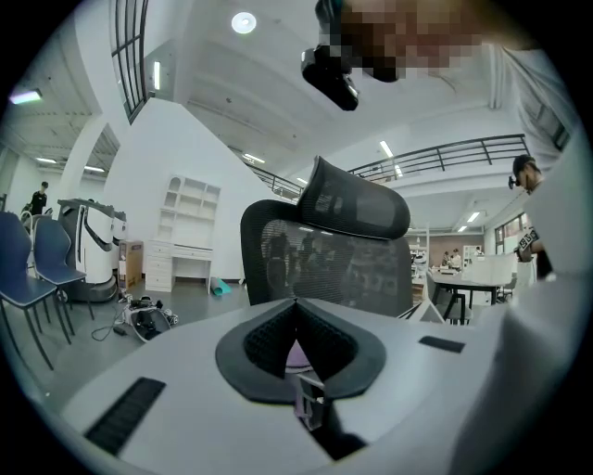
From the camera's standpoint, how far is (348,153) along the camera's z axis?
5603 millimetres

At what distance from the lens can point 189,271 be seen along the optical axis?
7.040 ft

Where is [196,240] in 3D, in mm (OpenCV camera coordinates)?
(-1751, 153, 2202)

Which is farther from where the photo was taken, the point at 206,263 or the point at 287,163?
the point at 287,163

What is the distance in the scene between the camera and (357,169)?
412.5 cm

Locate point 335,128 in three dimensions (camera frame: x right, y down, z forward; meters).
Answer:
(1.667, -4.194, 4.753)

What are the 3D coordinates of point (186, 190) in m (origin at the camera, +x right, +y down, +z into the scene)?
(-1.903, -0.734, 2.049)

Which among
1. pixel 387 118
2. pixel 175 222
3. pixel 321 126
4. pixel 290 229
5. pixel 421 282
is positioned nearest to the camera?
pixel 290 229

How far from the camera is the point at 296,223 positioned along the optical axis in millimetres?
288

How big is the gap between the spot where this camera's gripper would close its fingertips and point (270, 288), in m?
0.138

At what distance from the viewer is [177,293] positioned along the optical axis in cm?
159.1

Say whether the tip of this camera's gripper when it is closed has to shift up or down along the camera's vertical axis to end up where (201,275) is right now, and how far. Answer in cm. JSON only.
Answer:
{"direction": "down", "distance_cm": 75.5}

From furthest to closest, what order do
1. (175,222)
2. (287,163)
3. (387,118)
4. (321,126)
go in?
(287,163) > (321,126) > (387,118) > (175,222)

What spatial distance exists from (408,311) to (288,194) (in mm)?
6058

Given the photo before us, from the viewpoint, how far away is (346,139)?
15.409ft

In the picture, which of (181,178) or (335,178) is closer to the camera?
(335,178)

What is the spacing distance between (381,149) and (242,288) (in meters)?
6.916

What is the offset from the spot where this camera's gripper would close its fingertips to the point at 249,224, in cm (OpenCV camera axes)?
(-8.8, -6.8, 13.2)

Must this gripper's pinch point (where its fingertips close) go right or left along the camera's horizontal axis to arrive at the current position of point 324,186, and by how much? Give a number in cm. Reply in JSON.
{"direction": "right", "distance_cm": 5.4}

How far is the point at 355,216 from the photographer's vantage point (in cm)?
33.3

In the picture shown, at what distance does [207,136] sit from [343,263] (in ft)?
11.258

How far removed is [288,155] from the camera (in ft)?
23.111

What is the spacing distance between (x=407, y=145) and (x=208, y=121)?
8.172 meters

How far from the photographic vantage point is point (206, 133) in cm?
225.8

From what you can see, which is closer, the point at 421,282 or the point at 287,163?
the point at 421,282

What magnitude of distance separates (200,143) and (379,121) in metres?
5.347

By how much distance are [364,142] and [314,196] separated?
6.359m
